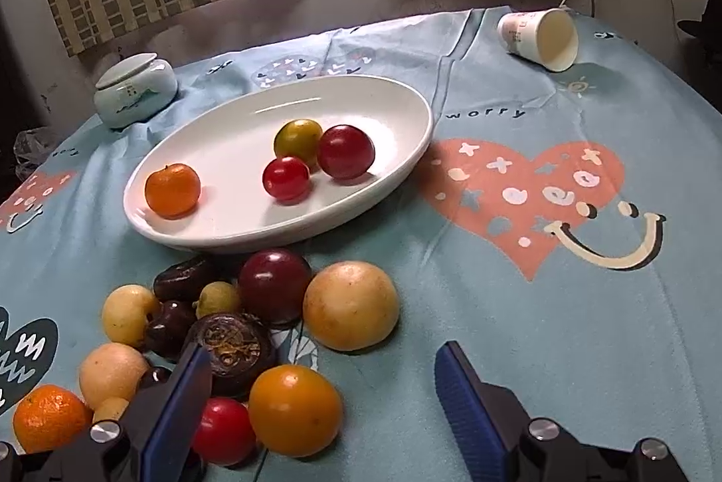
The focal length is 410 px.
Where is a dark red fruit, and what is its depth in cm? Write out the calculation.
Location: (347, 151)
Opposite edges: (324, 132), (364, 172)
Size in pixels = √((364 - 324)² + (172 - 132)²) = 57 px
Real size ≈ 3.9 cm
Distance = focal length × real size / size in pixels = 410 × 3.9 / 57 = 28.1 cm
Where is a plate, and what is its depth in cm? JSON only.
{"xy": [225, 145], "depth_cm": 38.9}
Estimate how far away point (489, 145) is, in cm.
28.9
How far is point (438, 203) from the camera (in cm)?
25.6
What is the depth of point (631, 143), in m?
0.24
